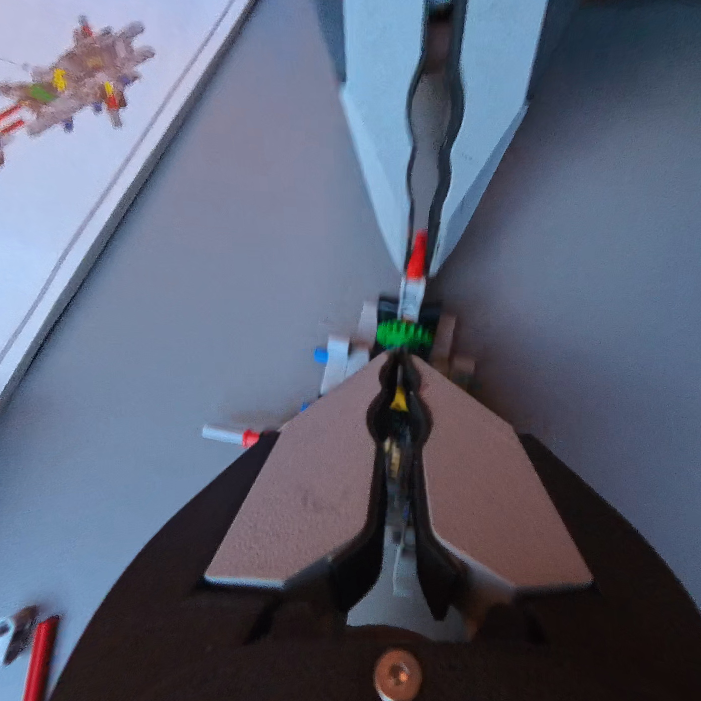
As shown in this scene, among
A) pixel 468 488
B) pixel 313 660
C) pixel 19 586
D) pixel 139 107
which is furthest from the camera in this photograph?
pixel 139 107

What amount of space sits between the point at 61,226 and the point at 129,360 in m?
0.07

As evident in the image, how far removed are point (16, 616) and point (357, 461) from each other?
144 millimetres

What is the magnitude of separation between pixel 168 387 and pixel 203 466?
1.43 inches

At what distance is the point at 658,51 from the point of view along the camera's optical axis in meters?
0.24

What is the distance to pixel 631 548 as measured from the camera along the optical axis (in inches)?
2.36

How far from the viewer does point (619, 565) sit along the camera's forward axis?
0.188ft

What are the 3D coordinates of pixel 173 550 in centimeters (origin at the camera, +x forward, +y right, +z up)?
(7.0, -3.0, -3.5)

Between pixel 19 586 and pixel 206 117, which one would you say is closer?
pixel 19 586

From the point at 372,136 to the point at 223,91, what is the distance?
0.13 m

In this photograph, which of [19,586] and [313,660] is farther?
[19,586]

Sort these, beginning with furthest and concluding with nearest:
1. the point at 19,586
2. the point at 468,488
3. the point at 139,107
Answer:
the point at 139,107, the point at 19,586, the point at 468,488

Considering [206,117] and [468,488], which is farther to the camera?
[206,117]

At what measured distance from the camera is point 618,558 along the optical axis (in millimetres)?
59

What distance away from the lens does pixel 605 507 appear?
68 mm

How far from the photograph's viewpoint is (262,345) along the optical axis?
183mm

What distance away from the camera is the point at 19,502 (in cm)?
16.2

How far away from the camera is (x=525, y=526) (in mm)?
66

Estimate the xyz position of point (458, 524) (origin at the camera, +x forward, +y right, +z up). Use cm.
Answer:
(6.8, 2.0, -3.2)

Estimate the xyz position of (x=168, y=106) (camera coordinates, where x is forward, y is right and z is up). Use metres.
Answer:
(0.225, -0.085, 0.114)

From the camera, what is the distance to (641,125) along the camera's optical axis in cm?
22.5

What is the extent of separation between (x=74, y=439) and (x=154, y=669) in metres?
0.14

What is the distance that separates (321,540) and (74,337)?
0.16 metres
